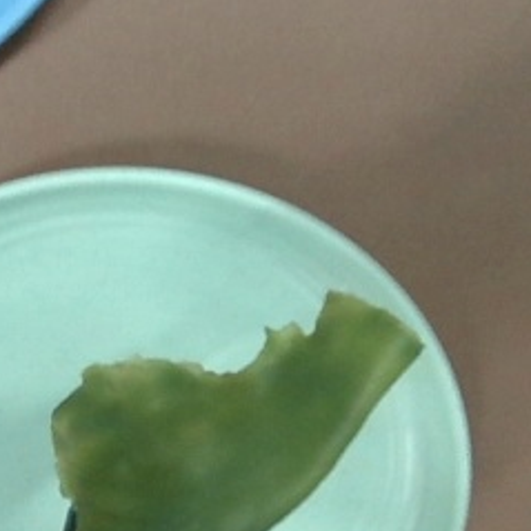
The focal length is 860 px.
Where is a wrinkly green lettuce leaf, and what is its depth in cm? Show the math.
Pixel: (183, 458)
Edges: (72, 500), (371, 408)
Size in pixels = sqrt((371 - 72)**2 + (500 - 408)**2) = 313 px
True size ~ 4.8 cm
Distance = focal length * true size / size in pixels = 860 * 4.8 / 313 = 13.2 cm
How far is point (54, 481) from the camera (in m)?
0.255
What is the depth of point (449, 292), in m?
0.255
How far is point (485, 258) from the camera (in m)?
0.253
